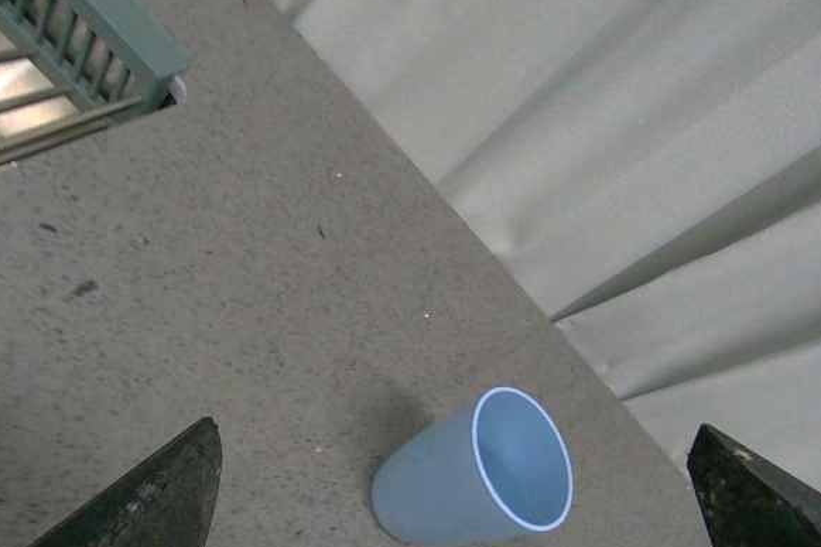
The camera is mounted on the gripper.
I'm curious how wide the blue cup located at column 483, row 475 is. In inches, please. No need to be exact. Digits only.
3
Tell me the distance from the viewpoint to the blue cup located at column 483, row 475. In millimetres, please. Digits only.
270
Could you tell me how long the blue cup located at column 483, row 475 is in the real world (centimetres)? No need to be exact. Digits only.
12
